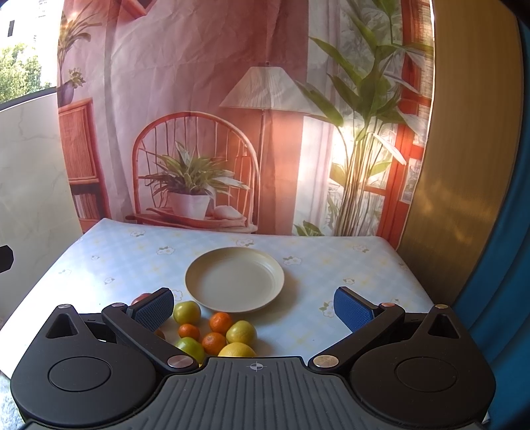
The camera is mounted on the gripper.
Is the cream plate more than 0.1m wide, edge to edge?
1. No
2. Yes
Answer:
2
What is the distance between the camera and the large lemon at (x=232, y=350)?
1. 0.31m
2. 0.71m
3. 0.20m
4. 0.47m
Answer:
1
